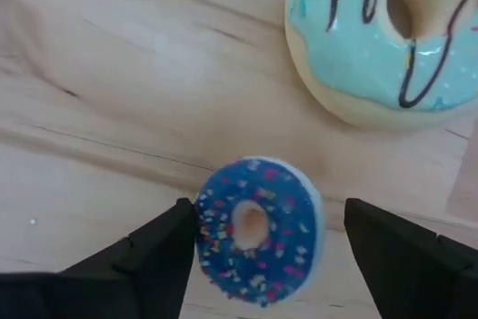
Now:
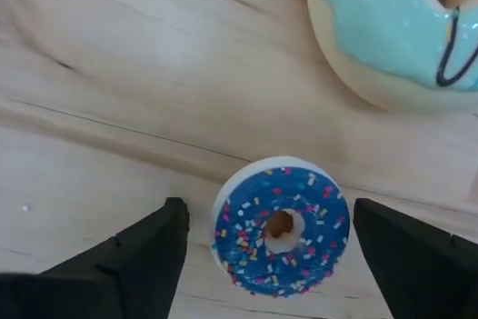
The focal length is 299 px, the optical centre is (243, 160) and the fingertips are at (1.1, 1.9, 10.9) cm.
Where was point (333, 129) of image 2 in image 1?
[313, 145]
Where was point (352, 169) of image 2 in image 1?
[333, 182]
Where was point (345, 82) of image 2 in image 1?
[322, 104]
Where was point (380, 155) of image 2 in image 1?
[359, 169]
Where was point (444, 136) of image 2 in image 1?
[421, 150]
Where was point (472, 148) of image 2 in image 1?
[446, 162]
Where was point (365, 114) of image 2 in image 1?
[343, 131]
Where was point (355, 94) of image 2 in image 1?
[332, 114]
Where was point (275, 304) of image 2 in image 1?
[261, 312]
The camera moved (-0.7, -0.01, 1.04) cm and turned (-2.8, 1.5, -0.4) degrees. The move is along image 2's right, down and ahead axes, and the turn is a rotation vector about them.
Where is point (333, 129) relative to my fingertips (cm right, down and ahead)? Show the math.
Same point in image 1: (313, 145)
Lens distortion: small
Without the rotation = (313, 145) rotated by (2.8, -1.5, 0.4) degrees = (305, 131)
Parallax in x = 305 - 333 = -28 px
Pixels from centre = 305 - 243 = 62 px
Depth = (focal length * move right - pixels from centre * move ahead) / parallax = (299 * (-0.7) - 62 * 1.04) / (-28) = (-209.3 - 64.48) / (-28) = -273.78 / (-28) = 9.8 cm
Right of the camera = (x - centre x) * depth / focal length = (333 - 243) * 9.8 / 299 = 2.9 cm
Down from the camera = (y - centre y) * depth / focal length = (129 - 160) * 9.8 / 299 = -1.0 cm
From the fingertips = (right, down, depth) - fingertips = (2.9, -1.0, 9.8) - (1.1, 1.9, 10.9) = (1.8, -2.9, -1.1) cm
Between the fingers? no
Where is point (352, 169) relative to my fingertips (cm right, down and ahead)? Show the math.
Same point in image 1: (333, 182)
Lens distortion: small
Without the rotation = (333, 182) rotated by (2.8, -1.5, 0.4) degrees = (324, 168)
Parallax in x = 324 - 352 = -28 px
Pixels from centre = 324 - 243 = 81 px
Depth = (focal length * move right - pixels from centre * move ahead) / parallax = (299 * (-0.7) - 81 * 1.04) / (-28) = (-209.3 - 84.24) / (-28) = -293.54 / (-28) = 10.5 cm
Right of the camera = (x - centre x) * depth / focal length = (352 - 243) * 10.5 / 299 = 3.8 cm
Down from the camera = (y - centre y) * depth / focal length = (169 - 160) * 10.5 / 299 = 0.3 cm
From the fingertips = (right, down, depth) - fingertips = (3.8, 0.3, 10.5) - (1.1, 1.9, 10.9) = (2.7, -1.6, -0.4) cm
Between the fingers? maybe
